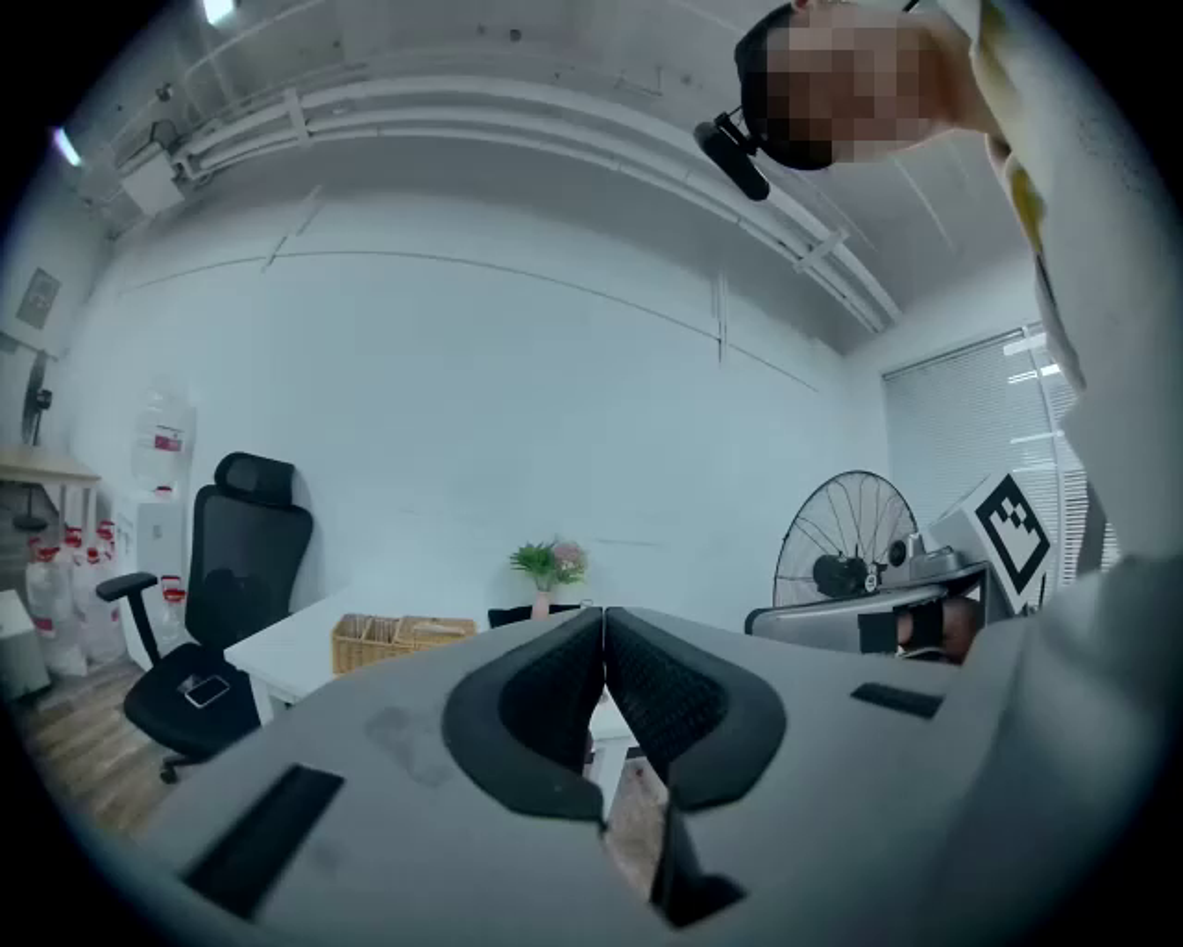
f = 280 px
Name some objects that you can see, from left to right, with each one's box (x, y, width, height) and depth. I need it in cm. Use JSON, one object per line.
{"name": "wicker basket", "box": [333, 614, 144, 61], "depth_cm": 39.5}
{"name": "black office chair", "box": [488, 605, 92, 24], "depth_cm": 82.9}
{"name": "potted plant", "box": [510, 540, 76, 80], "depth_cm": 85.6}

